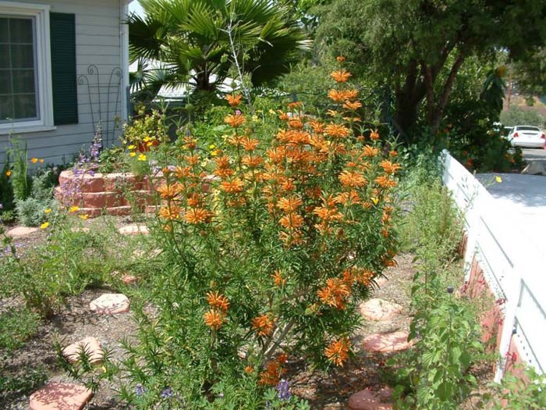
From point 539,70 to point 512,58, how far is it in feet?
12.6

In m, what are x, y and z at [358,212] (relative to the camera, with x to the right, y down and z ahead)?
(0.40, 0.03, 2.67)

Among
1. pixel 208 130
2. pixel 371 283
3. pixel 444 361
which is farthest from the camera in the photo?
pixel 208 130

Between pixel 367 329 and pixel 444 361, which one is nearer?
pixel 444 361

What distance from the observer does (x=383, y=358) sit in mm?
3498

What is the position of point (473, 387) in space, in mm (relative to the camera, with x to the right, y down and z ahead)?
(1046, 954, 2975)

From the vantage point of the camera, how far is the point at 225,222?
8.88 ft

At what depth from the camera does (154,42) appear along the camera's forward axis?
9.76 metres

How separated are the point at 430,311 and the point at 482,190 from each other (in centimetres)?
231

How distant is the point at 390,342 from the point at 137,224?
7.35 feet

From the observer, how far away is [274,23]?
361 inches

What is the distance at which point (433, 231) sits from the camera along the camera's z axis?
16.1 ft

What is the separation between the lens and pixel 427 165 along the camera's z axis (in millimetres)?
8125

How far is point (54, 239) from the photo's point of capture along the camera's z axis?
4219mm

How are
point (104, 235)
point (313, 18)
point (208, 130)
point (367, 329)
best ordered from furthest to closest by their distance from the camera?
point (313, 18) → point (208, 130) → point (104, 235) → point (367, 329)

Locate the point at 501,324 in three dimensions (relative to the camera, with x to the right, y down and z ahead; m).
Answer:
(1.30, 0.68, 3.24)

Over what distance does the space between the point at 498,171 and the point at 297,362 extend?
317 inches

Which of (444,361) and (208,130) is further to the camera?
(208,130)

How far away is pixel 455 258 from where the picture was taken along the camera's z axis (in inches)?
213

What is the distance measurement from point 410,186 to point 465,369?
8.68ft

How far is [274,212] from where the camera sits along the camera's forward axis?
2.62 metres

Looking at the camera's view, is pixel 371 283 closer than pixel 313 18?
Yes

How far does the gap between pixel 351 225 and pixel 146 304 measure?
2.07m
